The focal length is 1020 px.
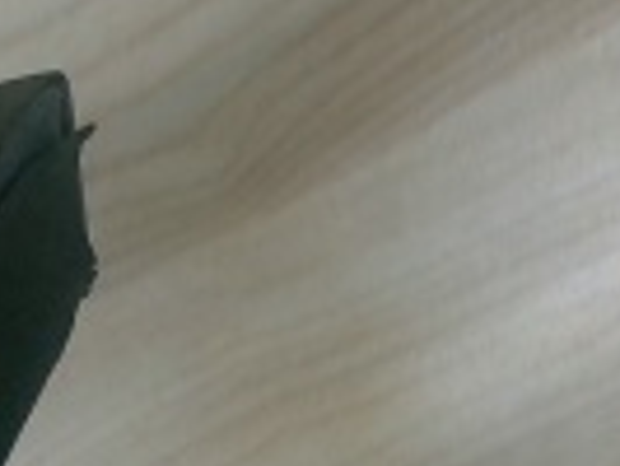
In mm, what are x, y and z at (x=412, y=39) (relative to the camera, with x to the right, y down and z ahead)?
(19, -35, 182)

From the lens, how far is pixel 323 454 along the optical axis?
19.2 cm

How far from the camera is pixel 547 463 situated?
0.194m

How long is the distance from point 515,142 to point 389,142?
23 mm

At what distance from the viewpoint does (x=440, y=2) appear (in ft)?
0.593

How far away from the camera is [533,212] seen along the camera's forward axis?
7.36 inches

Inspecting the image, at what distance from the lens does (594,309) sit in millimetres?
190

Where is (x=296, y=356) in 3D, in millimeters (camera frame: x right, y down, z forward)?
(-2, 22, 189)

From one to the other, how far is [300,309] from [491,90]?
0.053 metres

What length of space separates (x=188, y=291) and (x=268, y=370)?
0.021 meters

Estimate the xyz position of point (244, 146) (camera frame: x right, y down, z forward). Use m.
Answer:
(-0.011, -0.016, 0.183)

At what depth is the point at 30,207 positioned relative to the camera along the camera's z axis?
0.308 feet

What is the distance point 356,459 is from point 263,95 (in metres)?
0.070

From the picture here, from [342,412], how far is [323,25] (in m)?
0.071

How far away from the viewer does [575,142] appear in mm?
185

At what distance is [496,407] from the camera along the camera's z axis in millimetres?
192

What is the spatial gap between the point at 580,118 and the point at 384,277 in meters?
0.047

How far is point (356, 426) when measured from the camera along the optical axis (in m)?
0.191
